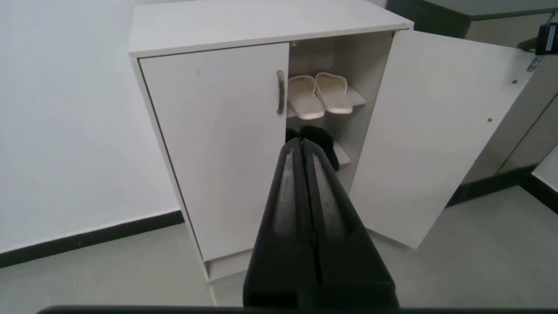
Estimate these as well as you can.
Distance of point (x=261, y=107) from the lens? Roughly is fine. Reply in plain English.
Answer: It's 57 centimeters away.
What depth does the camera see point (x=332, y=60) at? Roughly is fine. Reply in plain English.
Answer: Maybe 91 centimeters.
What's the depth to point (x=543, y=302)? Roughly is fine. Reply in plain English.
Answer: 103 centimeters from the camera.
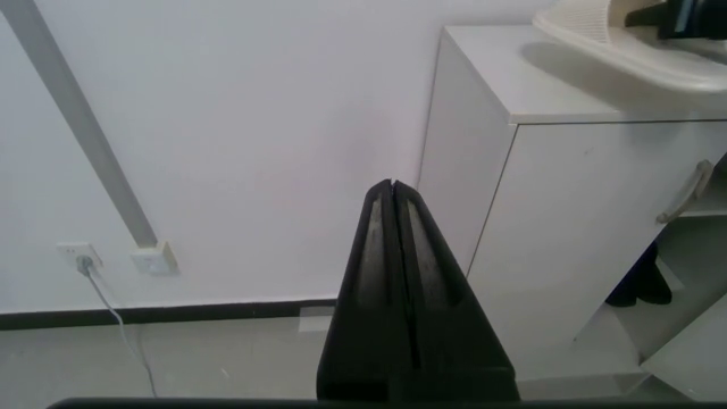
Distance of point (x=533, y=389) from the lens? Roughly is fine. Reply in plain English.
Answer: It's 93 centimeters away.
What depth does the camera see point (x=429, y=60) at? Roughly is fine. Reply in plain English.
Answer: Maybe 60 centimeters.
What's the depth to point (x=385, y=116)? Roughly is fine. Reply in plain English.
Answer: 67 centimeters from the camera.
